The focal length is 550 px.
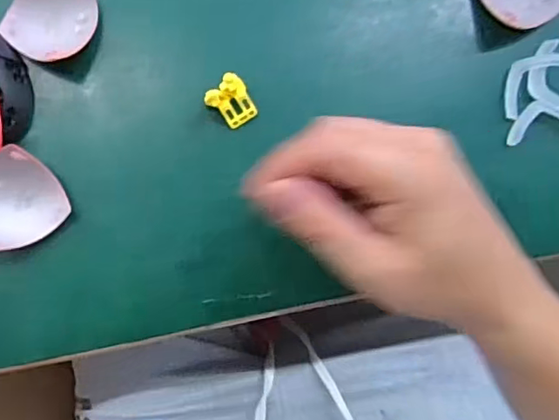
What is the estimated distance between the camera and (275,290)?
0.34 meters

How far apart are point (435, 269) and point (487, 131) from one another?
0.14 m

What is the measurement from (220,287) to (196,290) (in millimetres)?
15

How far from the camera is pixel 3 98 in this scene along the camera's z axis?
305 millimetres

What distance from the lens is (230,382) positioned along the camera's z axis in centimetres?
46.8

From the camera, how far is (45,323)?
0.32 meters

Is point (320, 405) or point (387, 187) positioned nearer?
point (387, 187)

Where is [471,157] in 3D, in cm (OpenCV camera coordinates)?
(11.6, -3.3, 37.3)

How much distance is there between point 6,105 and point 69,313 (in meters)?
0.13

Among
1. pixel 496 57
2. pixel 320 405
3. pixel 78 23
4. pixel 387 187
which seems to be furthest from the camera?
pixel 320 405

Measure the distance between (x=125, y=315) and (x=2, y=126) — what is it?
136mm

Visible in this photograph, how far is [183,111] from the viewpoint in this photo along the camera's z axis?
34.4cm

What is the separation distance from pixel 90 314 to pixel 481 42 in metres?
0.30

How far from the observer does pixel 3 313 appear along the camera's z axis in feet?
1.01

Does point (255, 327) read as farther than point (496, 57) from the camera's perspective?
Yes

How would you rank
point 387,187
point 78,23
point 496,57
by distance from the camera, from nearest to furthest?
point 387,187
point 78,23
point 496,57

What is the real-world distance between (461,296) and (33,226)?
0.24m

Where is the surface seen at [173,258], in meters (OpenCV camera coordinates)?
(-0.069, 0.030, 0.339)

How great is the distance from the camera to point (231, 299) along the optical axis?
33.9cm

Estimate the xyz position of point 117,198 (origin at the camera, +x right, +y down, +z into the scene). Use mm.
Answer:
(-105, -7, 336)

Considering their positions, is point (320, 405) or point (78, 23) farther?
point (320, 405)

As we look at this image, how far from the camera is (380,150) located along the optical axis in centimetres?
25.3

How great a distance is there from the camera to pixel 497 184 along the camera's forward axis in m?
0.37
